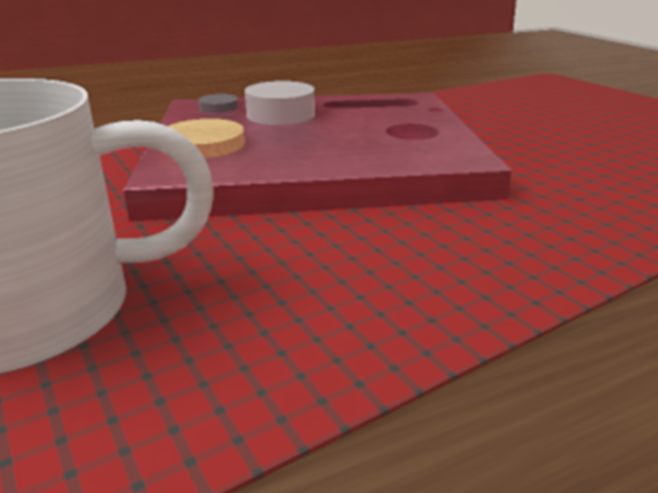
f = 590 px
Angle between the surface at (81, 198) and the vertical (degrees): 0°
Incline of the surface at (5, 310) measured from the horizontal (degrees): 90°
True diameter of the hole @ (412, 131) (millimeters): 36 mm
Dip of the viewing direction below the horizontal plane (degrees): 29°
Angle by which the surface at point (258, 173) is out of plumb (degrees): 90°
